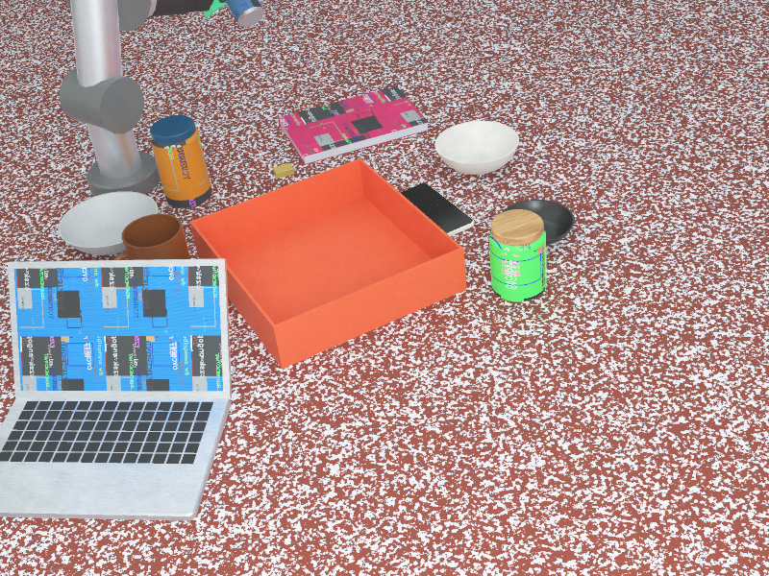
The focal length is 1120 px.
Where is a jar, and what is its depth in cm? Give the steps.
Location: (181, 161)
Edges: (170, 117), (191, 207)
Span in pixels = sqrt((191 - 170)^2 + (207 - 117)^2) = 92 px
Real span ≈ 15.5 cm
Distance = focal length * real span / span in pixels = 1120 * 15.5 / 92 = 188.7 cm
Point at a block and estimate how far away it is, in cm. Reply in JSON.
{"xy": [284, 170], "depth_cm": 194.2}
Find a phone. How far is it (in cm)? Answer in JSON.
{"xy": [438, 208], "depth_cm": 180.6}
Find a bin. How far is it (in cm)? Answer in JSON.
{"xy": [329, 259], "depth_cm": 173.4}
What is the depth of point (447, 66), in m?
2.220
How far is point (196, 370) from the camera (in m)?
1.492
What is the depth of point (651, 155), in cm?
188.6
